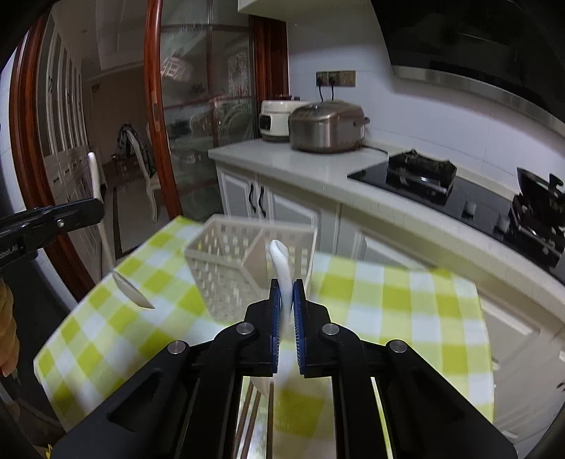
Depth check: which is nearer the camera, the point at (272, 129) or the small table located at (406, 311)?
Should be the small table located at (406, 311).
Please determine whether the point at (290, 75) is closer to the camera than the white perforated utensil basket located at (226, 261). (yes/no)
No
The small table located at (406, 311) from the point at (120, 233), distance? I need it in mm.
The distance is about 2595 mm.
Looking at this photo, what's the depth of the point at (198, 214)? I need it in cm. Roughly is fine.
About 132 cm from the camera.
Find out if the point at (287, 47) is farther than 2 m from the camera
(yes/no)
No
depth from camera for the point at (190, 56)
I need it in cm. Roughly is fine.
81 cm.
